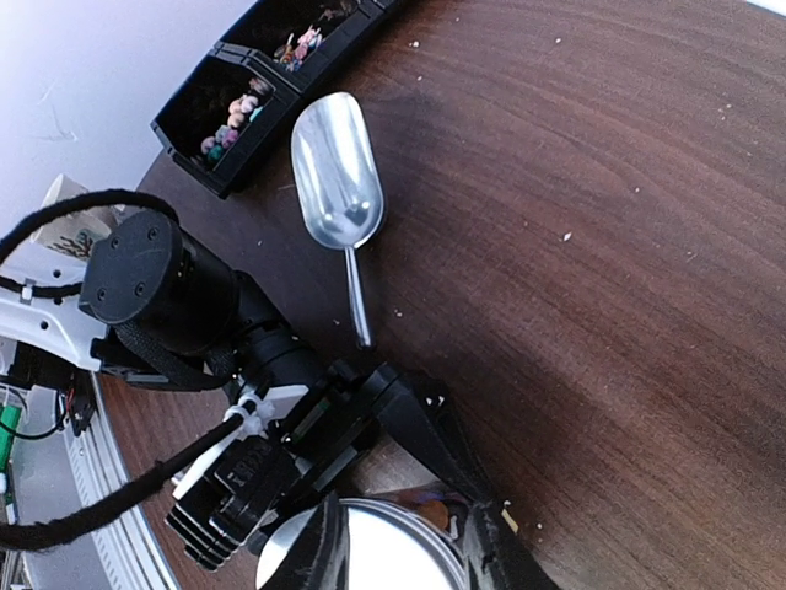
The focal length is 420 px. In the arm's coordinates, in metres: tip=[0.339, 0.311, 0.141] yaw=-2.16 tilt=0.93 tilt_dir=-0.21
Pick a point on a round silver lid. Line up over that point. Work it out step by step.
Round silver lid: pixel (399, 552)
Spot straight below the gripper: (514, 486)
Gap right in the picture ≈ -0.017 m
Gap up in the picture ≈ -0.016 m
Picture right, in the arm's axes = (cos(yaw), sin(yaw)) = (cos(-2.16), sin(-2.16)) = (-0.556, -0.831)
Picture up, in the arm's axes = (-sin(yaw), cos(yaw)) = (0.831, -0.556)
Move = gap right × picture right + gap up × picture up = -0.017 × (-0.556, -0.831) + (-0.016) × (0.831, -0.556) = (-0.004, 0.023) m
New position = tip + move = (0.339, 0.311) + (-0.004, 0.023) = (0.335, 0.334) m
Distance to move = √((-0.004)² + 0.023²) = 0.023 m
Lined up to begin with (within 0.02 m)? 0.023 ≥ 0.02, so no
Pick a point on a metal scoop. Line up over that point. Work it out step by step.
Metal scoop: pixel (339, 189)
Spot straight below the gripper: (514, 486)
Gap right in the picture ≈ -0.087 m
Gap up in the picture ≈ 0.188 m
Picture right, in the arm's axes = (cos(yaw), sin(yaw)) = (cos(-2.16), sin(-2.16)) = (-0.556, -0.831)
Picture up, in the arm's axes = (-sin(yaw), cos(yaw)) = (0.831, -0.556)
Move = gap right × picture right + gap up × picture up = -0.087 × (-0.556, -0.831) + 0.188 × (0.831, -0.556) = (0.205, -0.032) m
New position = tip + move = (0.339, 0.311) + (0.205, -0.032) = (0.544, 0.279) m
Distance to move = √(0.205² + (-0.032)²) = 0.207 m
Lined up to begin with (within 0.02 m)? 0.207 ≥ 0.02, so no
